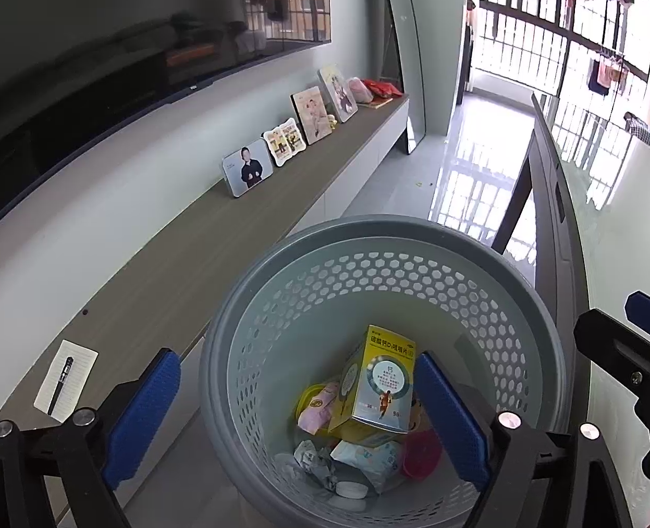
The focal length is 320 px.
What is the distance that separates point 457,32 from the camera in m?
1.501

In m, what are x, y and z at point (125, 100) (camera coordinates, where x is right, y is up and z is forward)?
(-0.362, 0.307, 0.450)

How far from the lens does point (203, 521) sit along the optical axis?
535mm

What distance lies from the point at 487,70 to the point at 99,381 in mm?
3999

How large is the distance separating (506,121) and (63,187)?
3.154m

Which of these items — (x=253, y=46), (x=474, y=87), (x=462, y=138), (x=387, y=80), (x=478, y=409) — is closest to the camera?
(x=478, y=409)

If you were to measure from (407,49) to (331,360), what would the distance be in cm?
187.4

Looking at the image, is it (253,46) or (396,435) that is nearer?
(396,435)

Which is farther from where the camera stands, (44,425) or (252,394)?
(44,425)

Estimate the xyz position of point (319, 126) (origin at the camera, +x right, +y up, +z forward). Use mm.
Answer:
(-12, 491, 1073)

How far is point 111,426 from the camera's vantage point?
57mm

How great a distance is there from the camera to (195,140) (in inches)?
29.35

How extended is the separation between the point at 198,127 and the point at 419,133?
5.311ft

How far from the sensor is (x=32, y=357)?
0.460 m

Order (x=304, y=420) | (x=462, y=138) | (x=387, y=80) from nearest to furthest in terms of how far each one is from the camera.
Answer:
(x=304, y=420), (x=387, y=80), (x=462, y=138)

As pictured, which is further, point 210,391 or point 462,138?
point 462,138

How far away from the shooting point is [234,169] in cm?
80.4

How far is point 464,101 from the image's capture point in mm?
2675

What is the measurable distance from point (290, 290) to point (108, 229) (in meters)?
0.565

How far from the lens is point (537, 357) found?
0.643 feet

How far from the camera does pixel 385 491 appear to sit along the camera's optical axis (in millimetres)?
301

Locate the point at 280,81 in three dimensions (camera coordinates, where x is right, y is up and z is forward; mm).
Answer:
(-141, 625, 956)

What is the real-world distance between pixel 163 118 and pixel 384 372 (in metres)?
0.707
